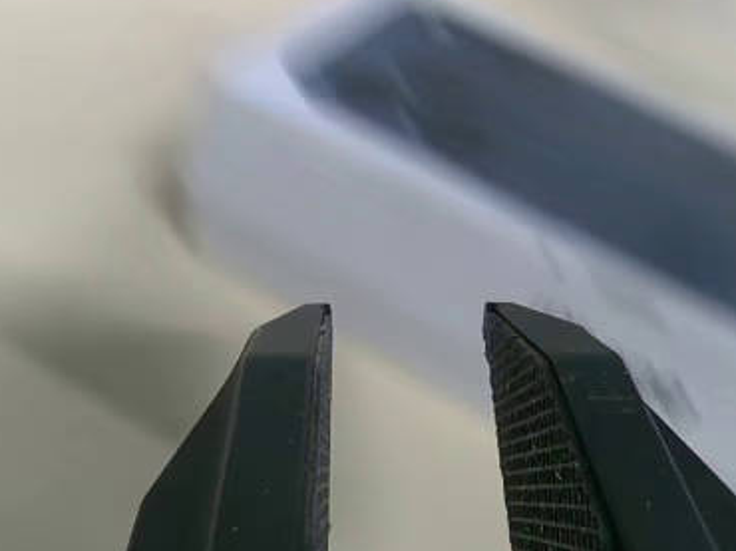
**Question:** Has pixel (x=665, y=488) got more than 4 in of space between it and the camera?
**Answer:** No.

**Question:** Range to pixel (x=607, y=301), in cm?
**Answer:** 12.0 cm.

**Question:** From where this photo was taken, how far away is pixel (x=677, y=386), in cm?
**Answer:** 12.2 cm.

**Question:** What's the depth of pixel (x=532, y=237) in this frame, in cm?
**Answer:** 12.1 cm.

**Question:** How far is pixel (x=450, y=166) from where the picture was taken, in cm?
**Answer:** 13.9 cm.

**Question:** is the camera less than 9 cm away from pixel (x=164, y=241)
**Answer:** No.

